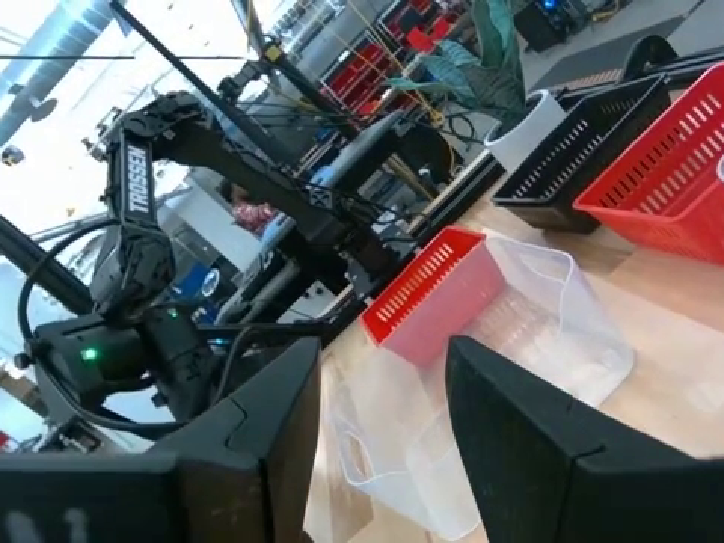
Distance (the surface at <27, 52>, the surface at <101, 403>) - 3918mm
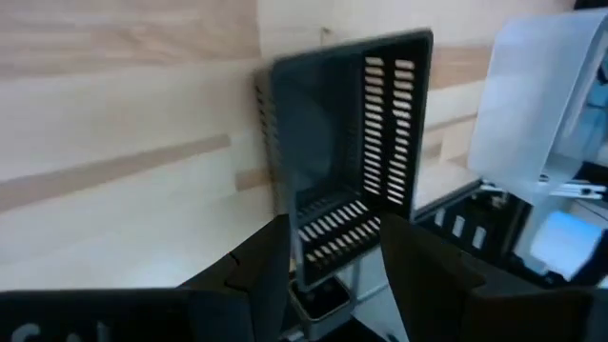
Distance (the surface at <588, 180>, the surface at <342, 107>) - 404mm
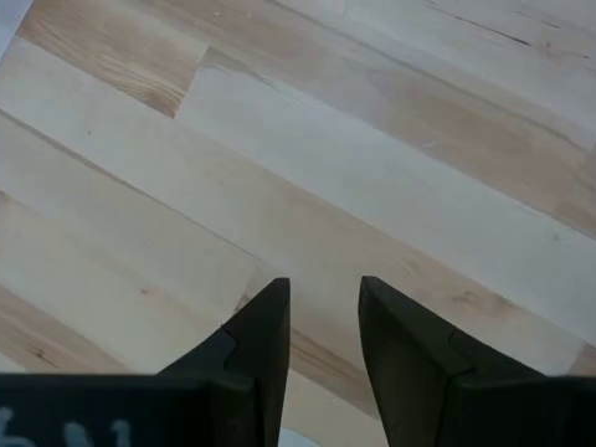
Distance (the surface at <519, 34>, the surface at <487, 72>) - 23mm
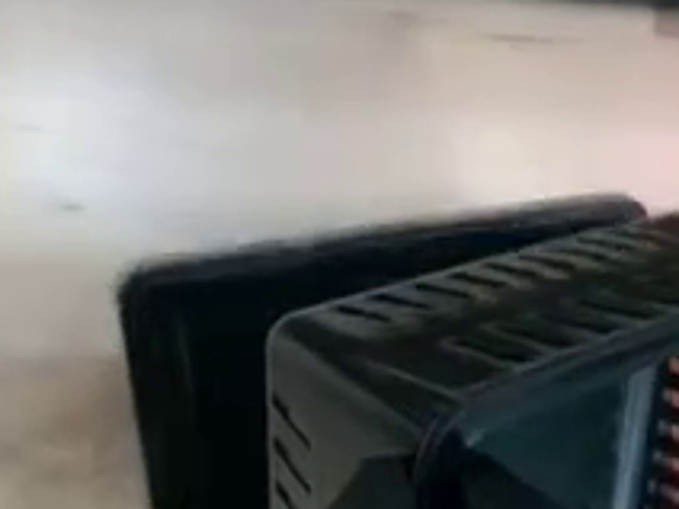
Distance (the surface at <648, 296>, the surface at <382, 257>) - 121mm
